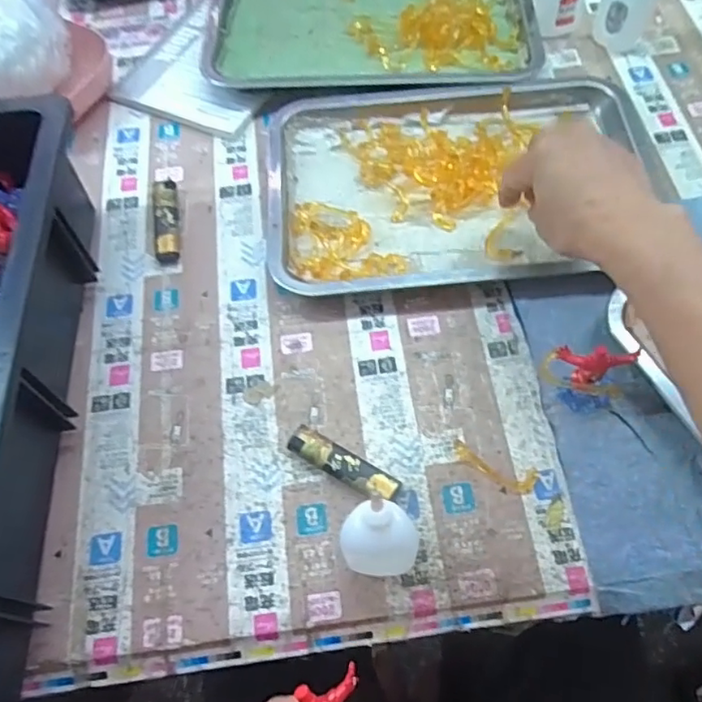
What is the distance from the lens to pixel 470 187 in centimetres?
48.6

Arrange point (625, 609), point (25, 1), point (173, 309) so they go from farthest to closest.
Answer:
point (25, 1) → point (173, 309) → point (625, 609)

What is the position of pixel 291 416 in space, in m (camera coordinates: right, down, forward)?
(-0.040, 0.049, 0.409)

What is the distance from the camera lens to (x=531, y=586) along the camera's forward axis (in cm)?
33.4

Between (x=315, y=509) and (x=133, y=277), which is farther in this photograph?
(x=133, y=277)

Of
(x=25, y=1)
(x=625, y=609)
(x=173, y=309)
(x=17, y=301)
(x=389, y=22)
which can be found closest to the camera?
(x=625, y=609)

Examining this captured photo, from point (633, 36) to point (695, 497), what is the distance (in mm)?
443

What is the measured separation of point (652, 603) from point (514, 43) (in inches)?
20.02

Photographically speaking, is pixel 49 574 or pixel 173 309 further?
pixel 173 309

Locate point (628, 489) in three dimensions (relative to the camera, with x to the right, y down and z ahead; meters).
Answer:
(0.180, 0.091, 0.358)

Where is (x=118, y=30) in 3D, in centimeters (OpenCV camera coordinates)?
(-23.1, -31.4, 65.0)

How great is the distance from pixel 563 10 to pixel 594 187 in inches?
12.95

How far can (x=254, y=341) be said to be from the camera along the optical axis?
0.44 metres

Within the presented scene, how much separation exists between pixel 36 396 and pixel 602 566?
35.2 cm

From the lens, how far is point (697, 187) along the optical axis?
0.49m

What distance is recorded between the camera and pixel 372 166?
0.52 metres

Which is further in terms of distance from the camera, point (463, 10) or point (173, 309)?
point (463, 10)

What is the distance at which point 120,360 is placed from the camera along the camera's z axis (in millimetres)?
441

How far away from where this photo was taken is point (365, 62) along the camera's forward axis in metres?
0.58

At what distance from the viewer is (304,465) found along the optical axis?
15.28 inches

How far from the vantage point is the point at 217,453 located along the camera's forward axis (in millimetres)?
396

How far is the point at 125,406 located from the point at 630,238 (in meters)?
0.34

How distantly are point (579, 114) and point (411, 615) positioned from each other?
451 mm
